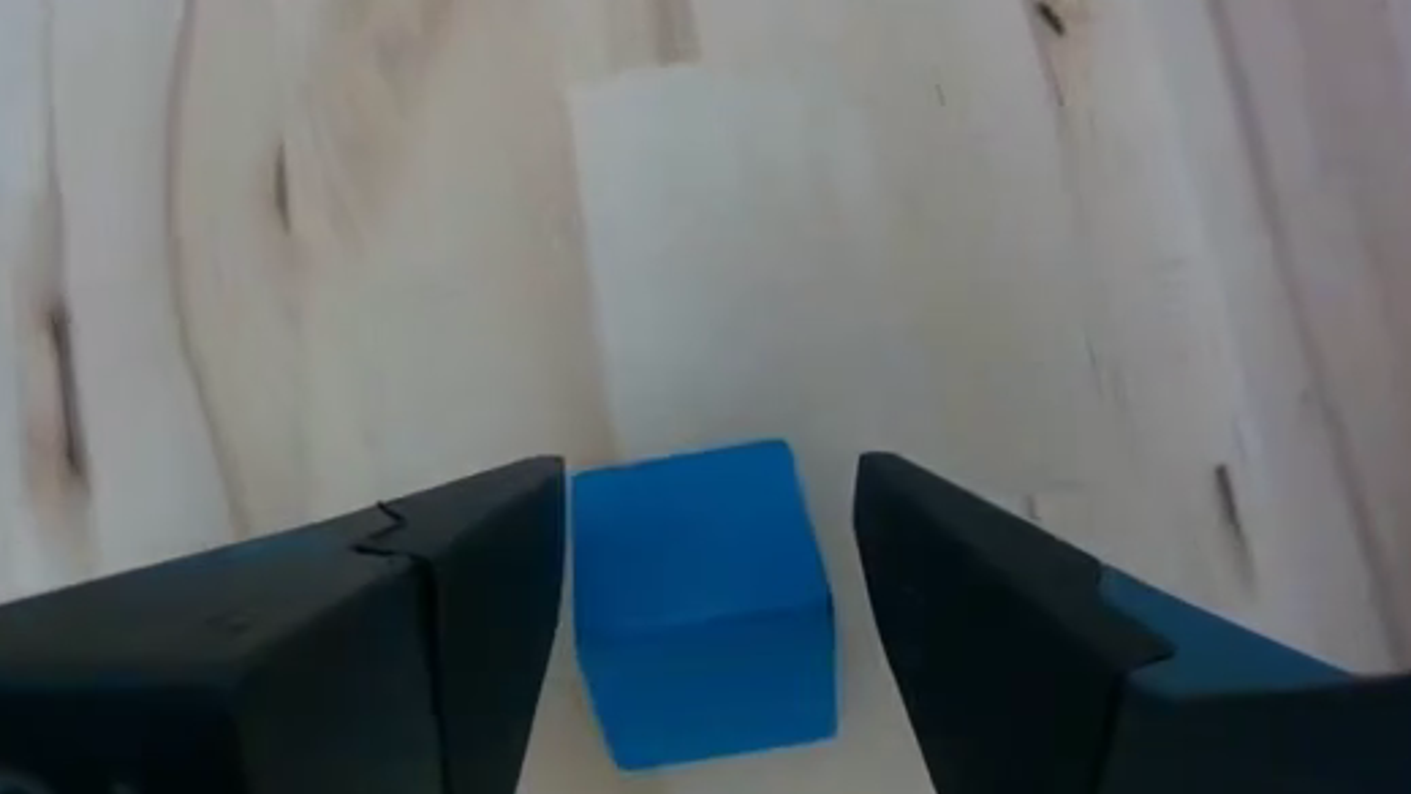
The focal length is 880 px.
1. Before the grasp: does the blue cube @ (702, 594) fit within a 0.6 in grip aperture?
nope
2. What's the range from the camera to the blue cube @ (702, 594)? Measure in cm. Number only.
10.2
